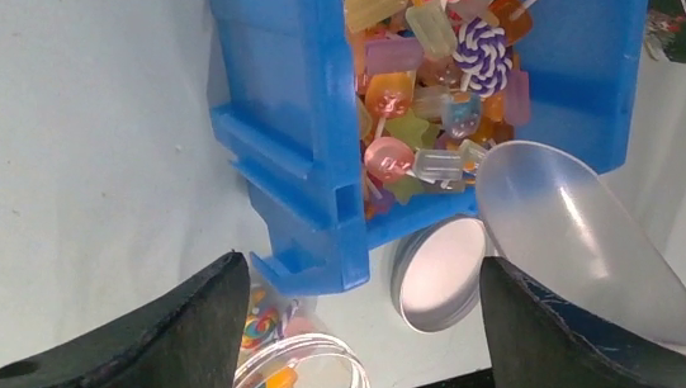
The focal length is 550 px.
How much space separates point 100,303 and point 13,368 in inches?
7.39

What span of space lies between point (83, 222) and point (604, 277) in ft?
0.708

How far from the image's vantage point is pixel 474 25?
0.755ft

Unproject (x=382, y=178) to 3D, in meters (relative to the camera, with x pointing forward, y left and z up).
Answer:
(0.257, -0.019, 0.007)

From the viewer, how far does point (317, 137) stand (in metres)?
0.158

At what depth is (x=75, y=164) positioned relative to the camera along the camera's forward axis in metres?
0.228

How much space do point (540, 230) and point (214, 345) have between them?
133 millimetres

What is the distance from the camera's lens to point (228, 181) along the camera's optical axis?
266mm

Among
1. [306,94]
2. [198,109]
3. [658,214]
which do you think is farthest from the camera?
[658,214]

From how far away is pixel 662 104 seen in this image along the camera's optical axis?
457 millimetres

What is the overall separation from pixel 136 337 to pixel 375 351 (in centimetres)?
29.3

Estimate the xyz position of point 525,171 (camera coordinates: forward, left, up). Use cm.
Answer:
(20.5, -7.0, 0.8)

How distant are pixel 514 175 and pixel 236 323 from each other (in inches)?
4.66

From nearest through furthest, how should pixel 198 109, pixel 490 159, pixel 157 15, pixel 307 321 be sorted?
pixel 490 159, pixel 157 15, pixel 198 109, pixel 307 321

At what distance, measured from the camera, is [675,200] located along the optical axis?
530 mm

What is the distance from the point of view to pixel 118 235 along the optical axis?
24.6 cm

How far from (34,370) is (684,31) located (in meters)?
0.430

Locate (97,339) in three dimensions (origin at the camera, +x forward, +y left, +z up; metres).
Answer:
(0.090, 0.040, -0.024)

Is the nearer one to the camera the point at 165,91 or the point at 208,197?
the point at 165,91

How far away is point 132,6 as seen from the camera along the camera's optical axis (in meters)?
0.219

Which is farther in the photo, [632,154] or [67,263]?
[632,154]

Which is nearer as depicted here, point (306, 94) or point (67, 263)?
point (306, 94)

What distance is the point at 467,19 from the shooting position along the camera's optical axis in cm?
22.9
